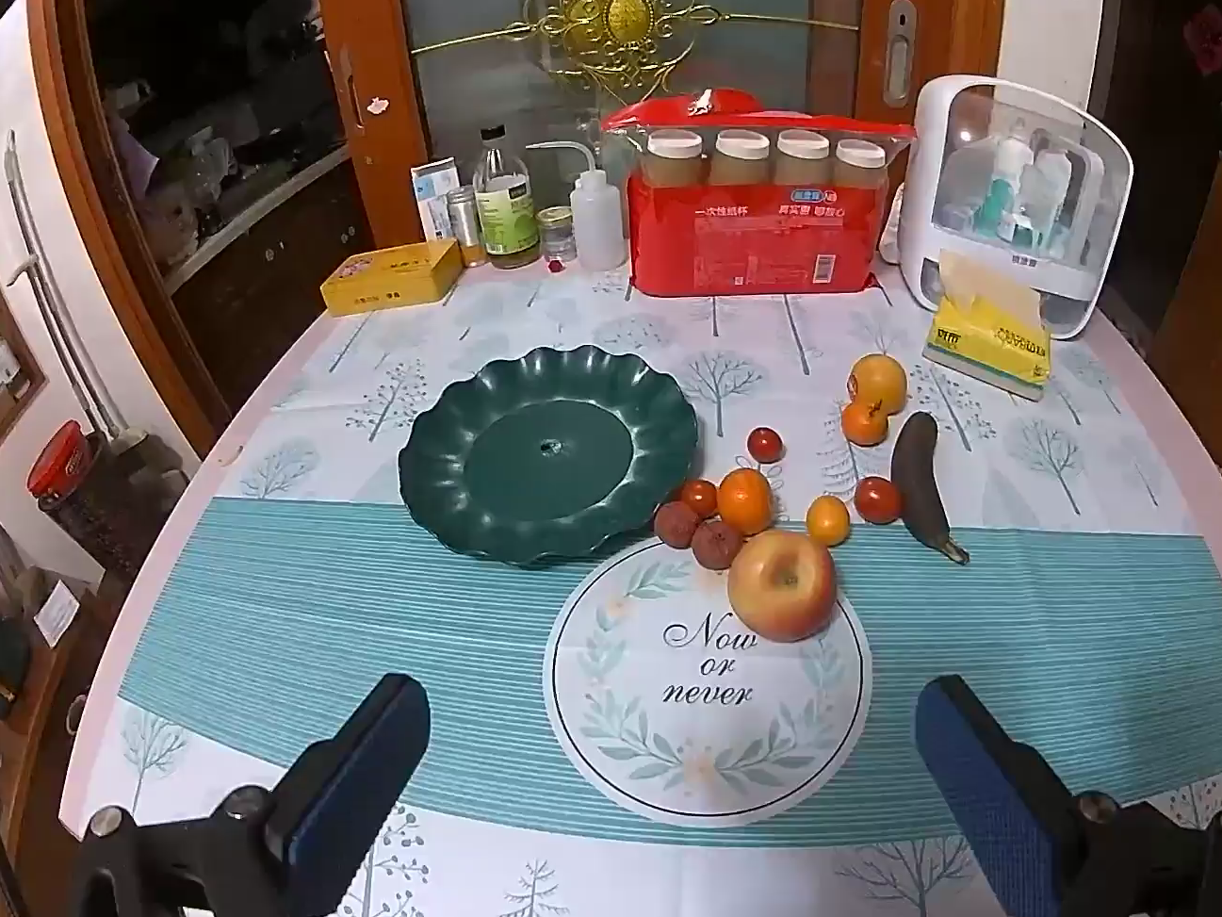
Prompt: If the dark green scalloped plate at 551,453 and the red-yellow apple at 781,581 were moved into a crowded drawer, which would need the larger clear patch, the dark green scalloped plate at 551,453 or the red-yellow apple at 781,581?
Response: the dark green scalloped plate

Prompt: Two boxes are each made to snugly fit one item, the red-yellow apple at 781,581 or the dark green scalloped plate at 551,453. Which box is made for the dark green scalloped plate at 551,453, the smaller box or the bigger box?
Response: the bigger box

